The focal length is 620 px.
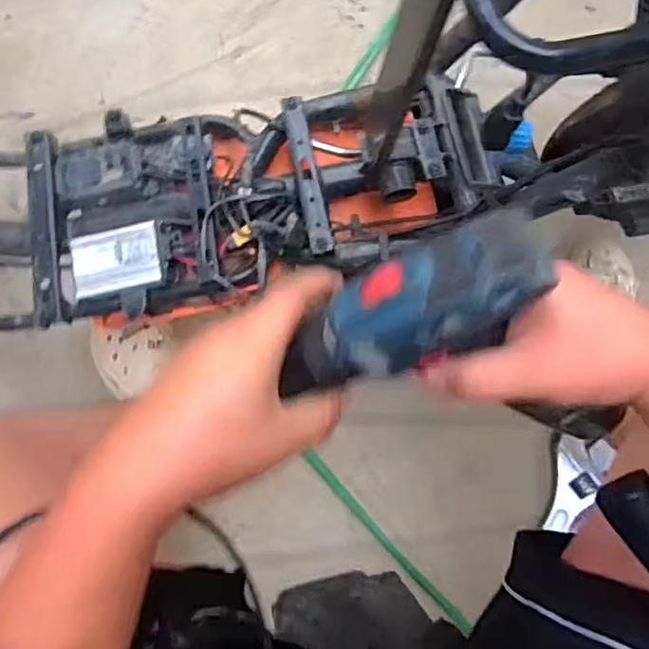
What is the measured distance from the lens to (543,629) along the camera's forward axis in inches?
18.45

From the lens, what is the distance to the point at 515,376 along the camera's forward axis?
330 millimetres

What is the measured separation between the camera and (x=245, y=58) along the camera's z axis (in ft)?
3.319

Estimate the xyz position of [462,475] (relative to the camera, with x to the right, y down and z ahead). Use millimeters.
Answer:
(189, 205, 914)

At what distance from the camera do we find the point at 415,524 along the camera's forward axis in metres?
0.900

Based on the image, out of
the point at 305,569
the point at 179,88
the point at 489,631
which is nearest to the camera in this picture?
the point at 489,631

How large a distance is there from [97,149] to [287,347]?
0.478 m

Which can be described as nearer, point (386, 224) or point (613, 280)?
point (386, 224)

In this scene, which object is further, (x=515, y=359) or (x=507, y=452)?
(x=507, y=452)

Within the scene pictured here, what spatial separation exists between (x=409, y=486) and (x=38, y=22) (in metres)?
0.977

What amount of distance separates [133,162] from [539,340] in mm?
520

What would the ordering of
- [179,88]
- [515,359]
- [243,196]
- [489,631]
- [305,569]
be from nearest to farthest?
[515,359] < [489,631] < [243,196] < [305,569] < [179,88]

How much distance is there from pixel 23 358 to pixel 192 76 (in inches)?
20.68

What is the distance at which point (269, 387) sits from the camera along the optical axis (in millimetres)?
331

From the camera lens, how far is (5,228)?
0.647m

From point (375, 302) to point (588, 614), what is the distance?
0.340 meters

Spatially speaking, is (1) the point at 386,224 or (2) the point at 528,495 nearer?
(1) the point at 386,224

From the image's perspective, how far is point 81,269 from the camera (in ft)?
2.172

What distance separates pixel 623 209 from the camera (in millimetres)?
674

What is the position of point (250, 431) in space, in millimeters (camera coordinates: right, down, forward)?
(-39, 52, 321)

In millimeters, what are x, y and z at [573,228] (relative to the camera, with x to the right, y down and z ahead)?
(364, -146, 924)

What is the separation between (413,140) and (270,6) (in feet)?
1.875

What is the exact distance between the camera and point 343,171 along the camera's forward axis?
2.295 feet
